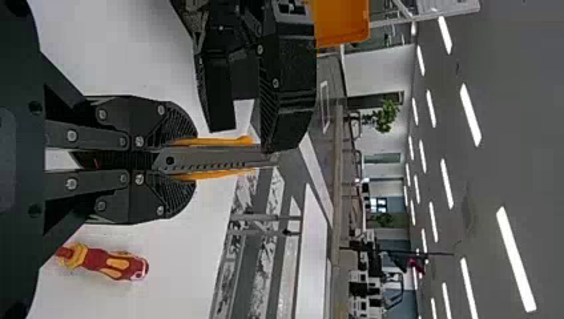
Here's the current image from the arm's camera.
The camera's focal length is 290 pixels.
**Question:** How far from the camera would you say pixel x=270, y=188 is (m)?
**Answer:** About 3.06 metres

**Question:** I'd like to know the distance between pixel x=524, y=253 and pixel x=270, y=188. Answer in m.
**Answer:** About 3.13 metres

**Question:** Farther one, pixel x=210, y=287 or pixel x=524, y=253?
**Answer:** Pixel x=524, y=253

**Question:** From the viewpoint of this shot, is pixel x=503, y=262 under 2 metres away?
**Answer:** No

**Question:** How far does pixel x=210, y=287 sit from pixel x=503, y=262 (m)?
**Answer:** About 4.87 metres

